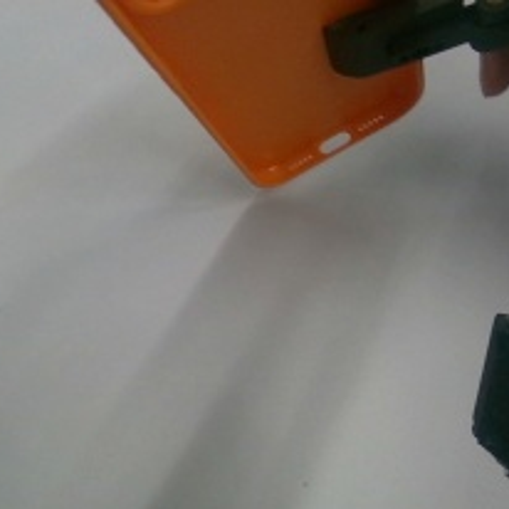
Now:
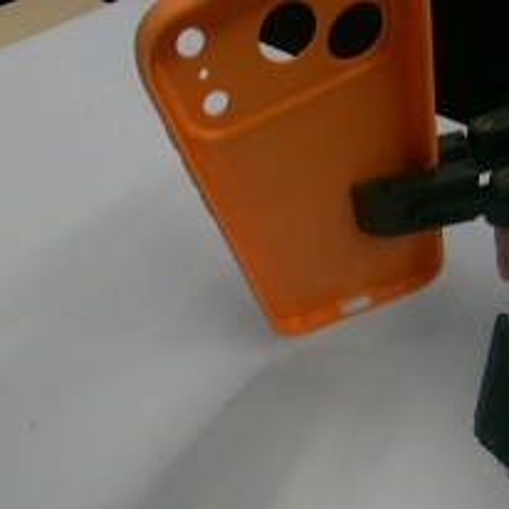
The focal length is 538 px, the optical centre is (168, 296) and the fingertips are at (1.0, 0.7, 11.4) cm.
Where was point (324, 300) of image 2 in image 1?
[302, 142]
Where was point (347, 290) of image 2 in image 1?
[324, 129]
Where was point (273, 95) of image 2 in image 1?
out of view
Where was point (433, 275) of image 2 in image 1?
[413, 103]
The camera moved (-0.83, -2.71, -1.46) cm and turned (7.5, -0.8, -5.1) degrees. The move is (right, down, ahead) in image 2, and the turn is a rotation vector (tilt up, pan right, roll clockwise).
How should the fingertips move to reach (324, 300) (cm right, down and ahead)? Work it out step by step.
In image 1: (302, 142)
Lens distortion: small
Corrected for the turn = (302, 142) rotated by (-7.5, 0.8, 5.1) degrees = (316, 228)
Disparity in y = 228 - 300 = -72 px
Pixels from centre = 228 - 296 = -68 px
Depth = (focal length · move down - pixels from centre · move ahead) / disparity = (538 · (-2.71) - (-68) · (-1.46)) / (-72) = (-1457.98 - 99.28) / (-72) = -1557.26 / (-72) = 21.6 cm
Right of the camera = (x - centre x) · depth / focal length = (324 - 168) · 21.6 / 538 = 6.3 cm
Down from the camera = (y - centre y) · depth / focal length = (300 - 296) · 21.6 / 538 = 0.2 cm
Offset = (right, down, depth) - fingertips = (6.3, 0.2, 21.6) - (1.0, 0.7, 11.4) = (5.3, -0.5, 10.2) cm
Would the fingertips close on that exact spot? no
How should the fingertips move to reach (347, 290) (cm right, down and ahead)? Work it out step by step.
In image 1: (324, 129)
Lens distortion: small
Corrected for the turn = (324, 129) rotated by (-7.5, 0.8, 5.1) degrees = (338, 217)
Disparity in y = 217 - 290 = -73 px
Pixels from centre = 217 - 296 = -79 px
Depth = (focal length · move down - pixels from centre · move ahead) / disparity = (538 · (-2.71) - (-79) · (-1.46)) / (-73) = (-1457.98 - 115.34) / (-73) = -1573.32 / (-73) = 21.6 cm
Right of the camera = (x - centre x) · depth / focal length = (347 - 168) · 21.6 / 538 = 7.2 cm
Down from the camera = (y - centre y) · depth / focal length = (290 - 296) · 21.6 / 538 = -0.2 cm
Offset = (right, down, depth) - fingertips = (7.2, -0.2, 21.6) - (1.0, 0.7, 11.4) = (6.2, -0.9, 10.2) cm
Would the fingertips close on that exact spot? no
